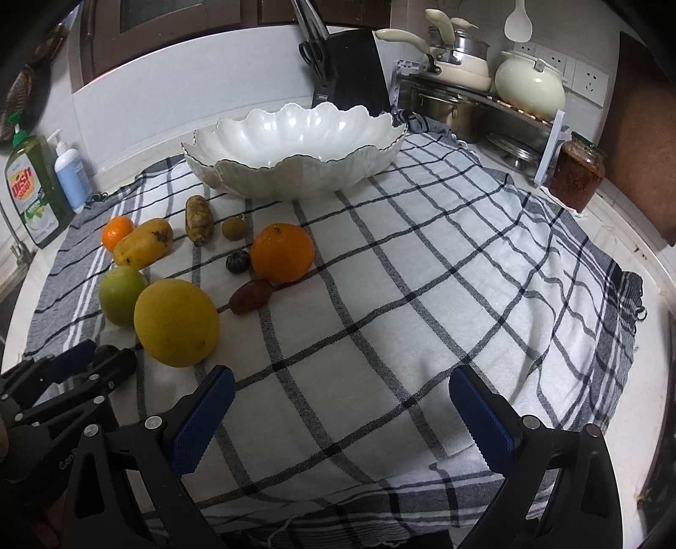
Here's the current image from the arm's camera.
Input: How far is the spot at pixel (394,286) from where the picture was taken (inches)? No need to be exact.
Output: Somewhere near 8 in.
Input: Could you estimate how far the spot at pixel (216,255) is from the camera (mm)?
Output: That's 216 mm.
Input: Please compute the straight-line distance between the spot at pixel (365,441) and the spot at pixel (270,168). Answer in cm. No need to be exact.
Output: Just about 21 cm.
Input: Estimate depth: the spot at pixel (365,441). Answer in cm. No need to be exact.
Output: 13 cm.
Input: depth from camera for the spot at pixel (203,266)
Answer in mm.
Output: The depth is 207 mm.
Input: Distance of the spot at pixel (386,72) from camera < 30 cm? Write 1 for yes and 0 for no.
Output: 0
